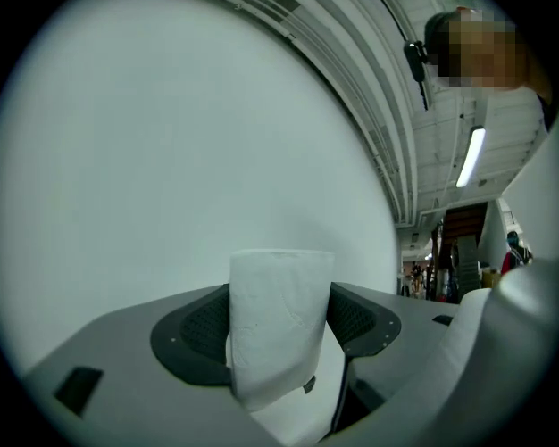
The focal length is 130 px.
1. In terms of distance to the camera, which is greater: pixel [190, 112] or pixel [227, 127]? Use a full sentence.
Depth comparison of pixel [190, 112] and pixel [227, 127]: the farther is pixel [227, 127].
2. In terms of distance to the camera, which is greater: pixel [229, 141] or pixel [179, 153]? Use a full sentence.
Depth comparison of pixel [229, 141] and pixel [179, 153]: the farther is pixel [229, 141].
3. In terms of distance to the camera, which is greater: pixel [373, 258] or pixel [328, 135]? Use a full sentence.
Depth comparison of pixel [373, 258] and pixel [328, 135]: the farther is pixel [373, 258].
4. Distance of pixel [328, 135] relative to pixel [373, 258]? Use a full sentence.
The estimated distance from pixel [328, 135] to pixel [373, 258] is 78.7 cm.
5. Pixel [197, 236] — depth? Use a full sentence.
From the lens, pixel [197, 236] is about 16.0 cm away.
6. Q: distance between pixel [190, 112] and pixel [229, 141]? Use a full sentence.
Measured point to point, pixel [190, 112] and pixel [229, 141] are 8.4 cm apart.
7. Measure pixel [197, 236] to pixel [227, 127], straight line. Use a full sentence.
distance from pixel [197, 236] to pixel [227, 127] is roughly 19.8 cm
